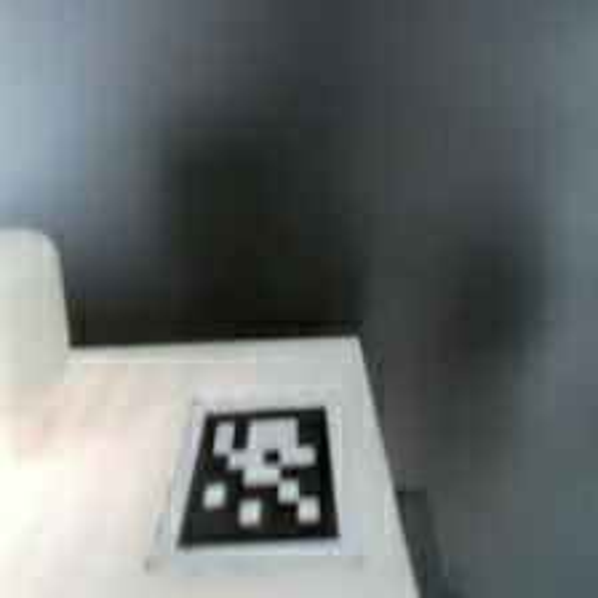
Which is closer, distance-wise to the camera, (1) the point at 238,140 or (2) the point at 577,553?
(1) the point at 238,140

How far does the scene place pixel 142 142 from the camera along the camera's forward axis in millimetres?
88

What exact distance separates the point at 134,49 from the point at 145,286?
2.8 centimetres

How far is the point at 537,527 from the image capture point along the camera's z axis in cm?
10.9

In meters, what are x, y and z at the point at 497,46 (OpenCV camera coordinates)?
(0.040, -0.029, 0.087)

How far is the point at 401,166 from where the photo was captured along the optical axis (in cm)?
9.1

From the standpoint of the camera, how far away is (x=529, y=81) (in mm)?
89

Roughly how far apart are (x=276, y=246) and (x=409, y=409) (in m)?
0.039

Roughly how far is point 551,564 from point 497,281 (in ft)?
0.160

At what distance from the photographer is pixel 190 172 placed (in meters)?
0.089

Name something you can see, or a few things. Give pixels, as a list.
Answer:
- white knob [25, 316]
- tag [262, 476]

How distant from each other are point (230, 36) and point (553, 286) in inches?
3.09

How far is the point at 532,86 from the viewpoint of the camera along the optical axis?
89 millimetres

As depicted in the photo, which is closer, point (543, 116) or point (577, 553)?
point (543, 116)

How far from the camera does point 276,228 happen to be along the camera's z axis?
3.63 inches

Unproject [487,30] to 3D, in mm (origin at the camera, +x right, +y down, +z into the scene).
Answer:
(38, -30, 87)

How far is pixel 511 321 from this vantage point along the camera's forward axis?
0.098 metres
